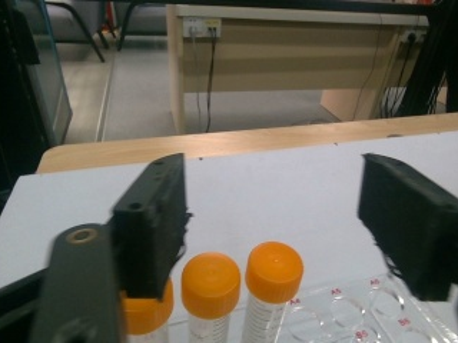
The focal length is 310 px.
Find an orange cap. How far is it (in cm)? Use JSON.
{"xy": [211, 276], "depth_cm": 10.7}
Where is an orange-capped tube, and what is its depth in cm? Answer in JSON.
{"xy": [274, 267], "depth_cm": 11.2}
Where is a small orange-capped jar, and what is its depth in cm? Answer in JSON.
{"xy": [148, 312], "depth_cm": 8.1}
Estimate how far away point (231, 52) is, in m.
1.49
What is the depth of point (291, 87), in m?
1.67
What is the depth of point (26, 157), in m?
1.24
